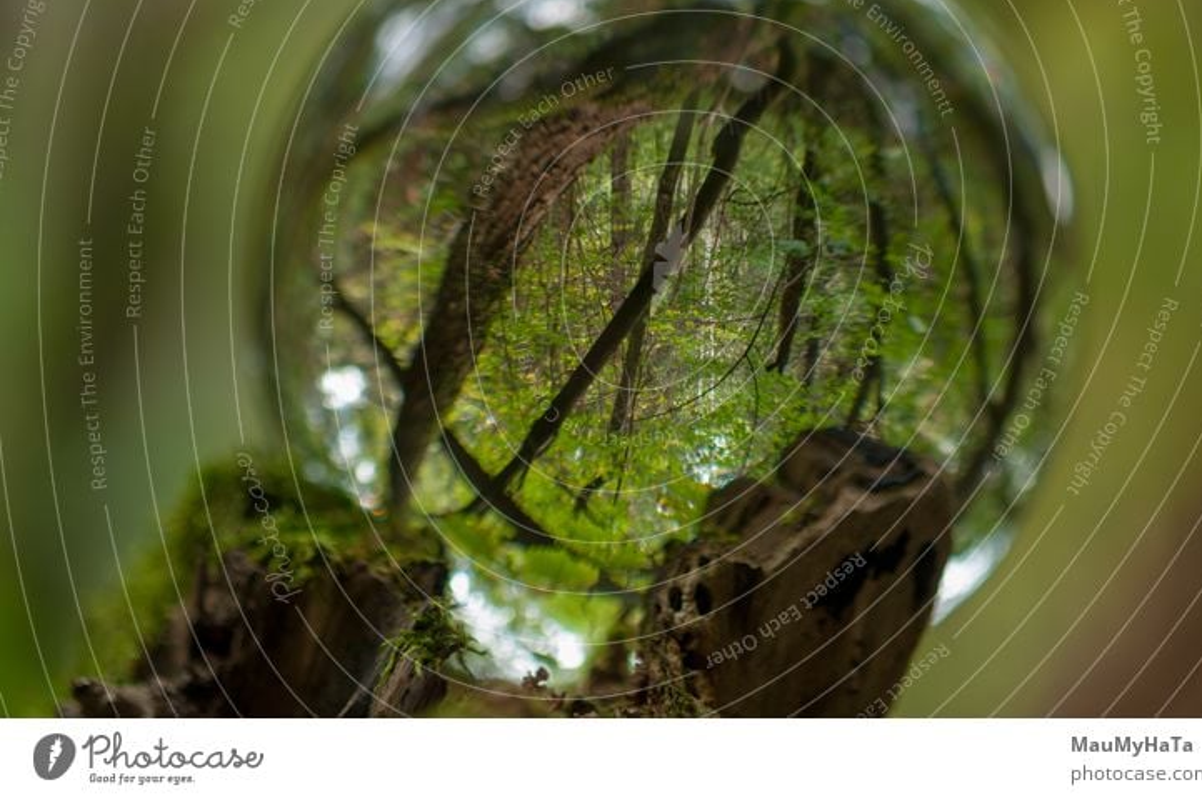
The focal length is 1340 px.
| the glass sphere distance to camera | 0.13 meters |
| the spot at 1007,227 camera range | 0.14 meters |
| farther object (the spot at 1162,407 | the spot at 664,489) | the spot at 1162,407 |
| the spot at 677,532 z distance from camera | 0.14 meters |
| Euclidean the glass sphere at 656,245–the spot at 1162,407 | 0.07 meters |
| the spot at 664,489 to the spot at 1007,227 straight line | 0.04 meters |
